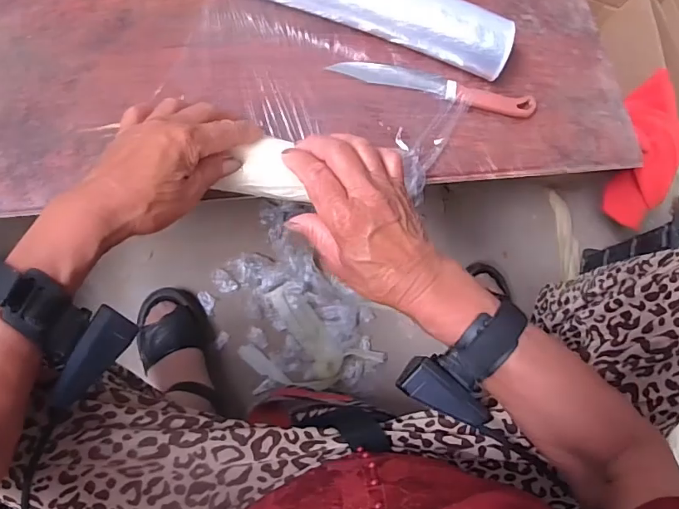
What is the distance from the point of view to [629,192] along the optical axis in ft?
1.960

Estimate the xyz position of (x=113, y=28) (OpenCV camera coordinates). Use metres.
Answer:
(-0.217, -0.218, 0.427)

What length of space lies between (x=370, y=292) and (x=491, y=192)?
0.463 meters

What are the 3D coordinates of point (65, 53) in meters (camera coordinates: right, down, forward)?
(-0.263, -0.192, 0.415)

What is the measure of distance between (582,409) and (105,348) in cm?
31.1

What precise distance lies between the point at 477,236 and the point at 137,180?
1.843ft

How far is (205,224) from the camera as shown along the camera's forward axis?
0.696 metres

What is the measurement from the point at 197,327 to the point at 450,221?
39.2 cm

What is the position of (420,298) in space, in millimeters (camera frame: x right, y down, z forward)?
(56, 31, 353)

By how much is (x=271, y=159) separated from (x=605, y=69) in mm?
399

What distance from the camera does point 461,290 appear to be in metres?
0.351

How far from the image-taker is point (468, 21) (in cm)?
40.9

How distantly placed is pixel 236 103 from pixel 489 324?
278 mm

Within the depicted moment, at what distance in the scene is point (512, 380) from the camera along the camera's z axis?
333 mm

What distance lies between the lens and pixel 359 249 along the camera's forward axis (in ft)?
1.145

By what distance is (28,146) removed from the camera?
394 millimetres

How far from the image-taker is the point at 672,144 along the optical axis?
20.28 inches

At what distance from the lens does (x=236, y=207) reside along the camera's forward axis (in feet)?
2.312
